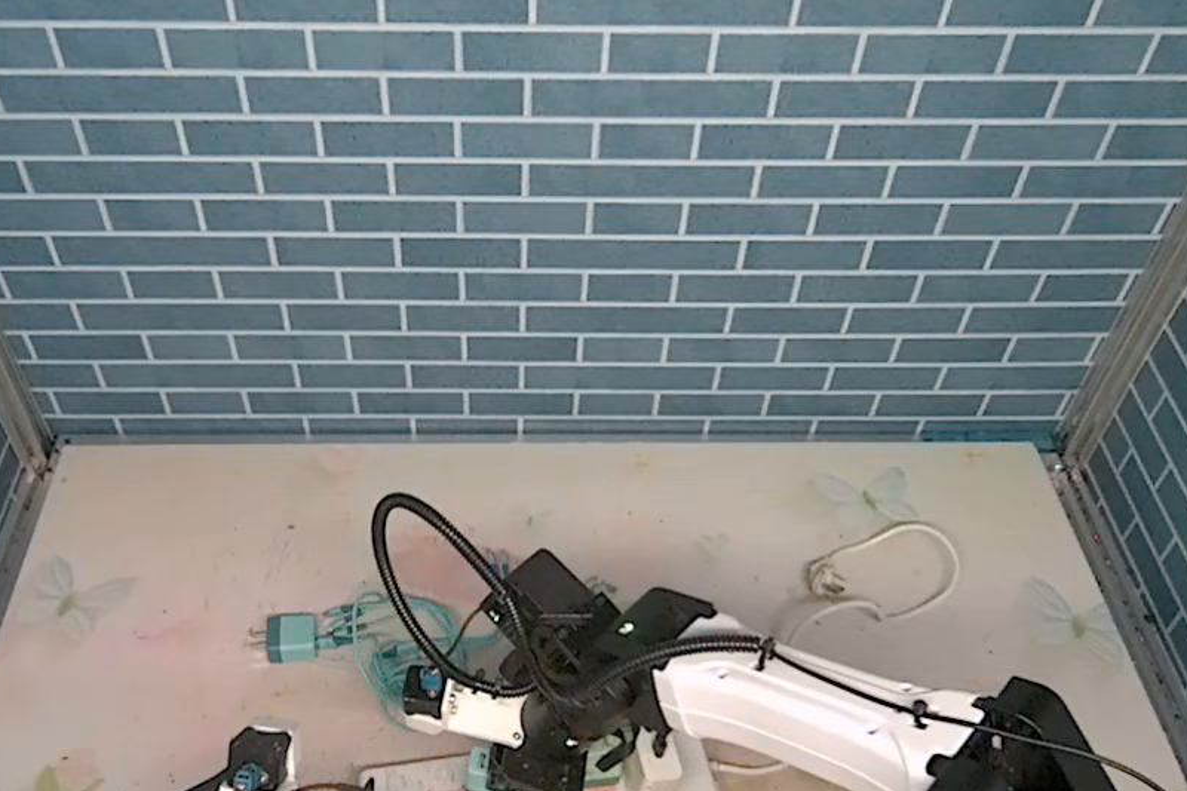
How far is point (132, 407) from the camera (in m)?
1.247
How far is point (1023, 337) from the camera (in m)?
1.174
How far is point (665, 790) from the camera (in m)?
0.899
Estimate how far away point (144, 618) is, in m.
1.090
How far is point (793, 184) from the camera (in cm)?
103.2
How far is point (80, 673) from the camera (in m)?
1.055
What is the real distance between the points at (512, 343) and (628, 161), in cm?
24.1
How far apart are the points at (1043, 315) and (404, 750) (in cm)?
80.3
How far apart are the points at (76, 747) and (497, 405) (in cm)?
56.9
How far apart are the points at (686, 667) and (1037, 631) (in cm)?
62.1
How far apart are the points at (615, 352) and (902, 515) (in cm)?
35.8
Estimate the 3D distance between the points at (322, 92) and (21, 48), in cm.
25.5
